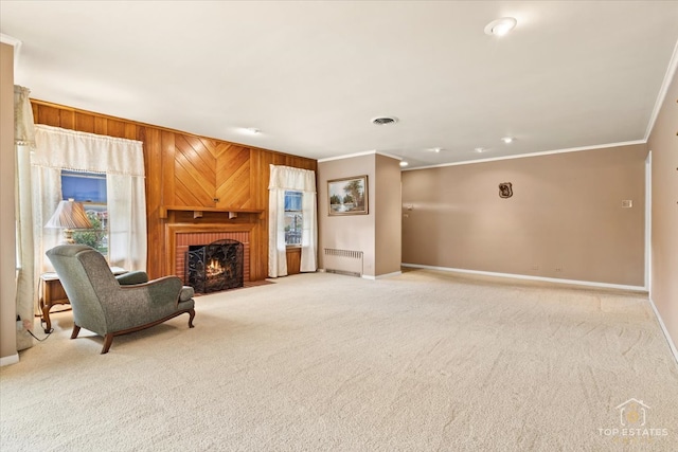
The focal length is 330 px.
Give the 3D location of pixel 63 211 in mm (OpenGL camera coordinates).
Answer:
(-3027, 163, -3670)

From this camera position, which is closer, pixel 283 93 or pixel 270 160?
pixel 283 93

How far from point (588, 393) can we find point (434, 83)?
2.91 meters

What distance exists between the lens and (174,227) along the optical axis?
519 cm

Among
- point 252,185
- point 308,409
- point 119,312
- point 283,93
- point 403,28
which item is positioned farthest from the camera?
point 252,185

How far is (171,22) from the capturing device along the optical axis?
241 cm

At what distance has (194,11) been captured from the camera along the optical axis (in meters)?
2.27

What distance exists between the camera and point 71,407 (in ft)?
6.77

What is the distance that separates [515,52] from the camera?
2.77 m

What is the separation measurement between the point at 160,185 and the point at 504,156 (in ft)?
21.3

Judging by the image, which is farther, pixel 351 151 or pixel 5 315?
pixel 351 151

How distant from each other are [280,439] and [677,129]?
3.95 meters

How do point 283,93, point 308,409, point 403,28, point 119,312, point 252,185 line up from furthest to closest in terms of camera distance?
point 252,185, point 283,93, point 119,312, point 403,28, point 308,409

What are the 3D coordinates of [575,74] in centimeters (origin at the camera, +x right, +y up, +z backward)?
(224, 143, -316)

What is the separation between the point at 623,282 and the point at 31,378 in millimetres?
7932

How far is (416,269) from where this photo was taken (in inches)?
320

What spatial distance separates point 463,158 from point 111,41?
6442mm

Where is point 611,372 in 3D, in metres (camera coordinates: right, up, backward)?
(2.06, -1.10, -2.52)

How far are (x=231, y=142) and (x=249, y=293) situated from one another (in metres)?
2.71

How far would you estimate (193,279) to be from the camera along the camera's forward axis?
5.34 metres

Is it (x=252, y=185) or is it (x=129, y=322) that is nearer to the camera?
(x=129, y=322)

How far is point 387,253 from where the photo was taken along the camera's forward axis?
6.93 meters

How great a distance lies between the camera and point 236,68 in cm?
311
